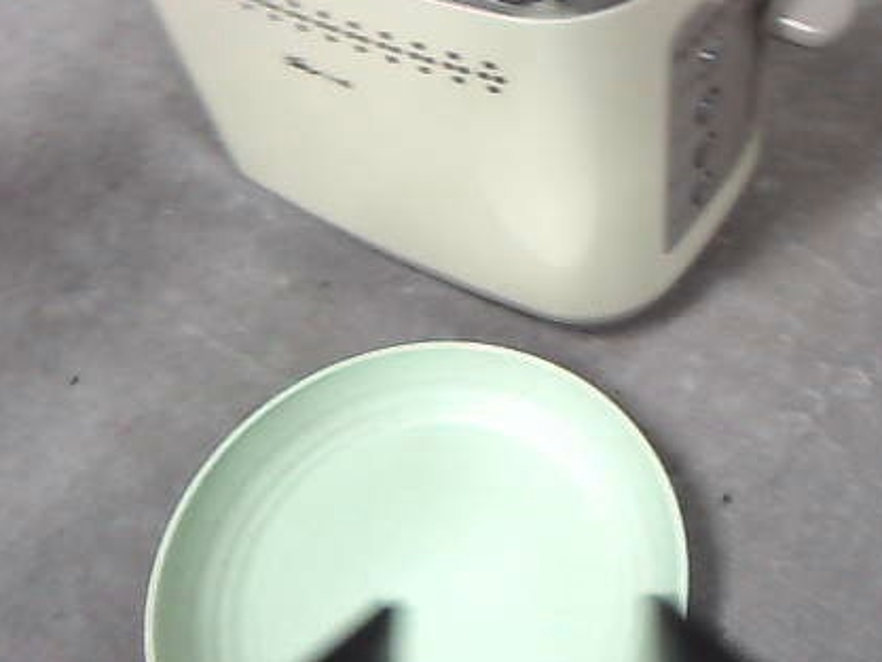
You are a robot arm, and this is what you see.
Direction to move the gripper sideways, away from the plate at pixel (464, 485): right.
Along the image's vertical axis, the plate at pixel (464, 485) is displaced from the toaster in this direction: down.
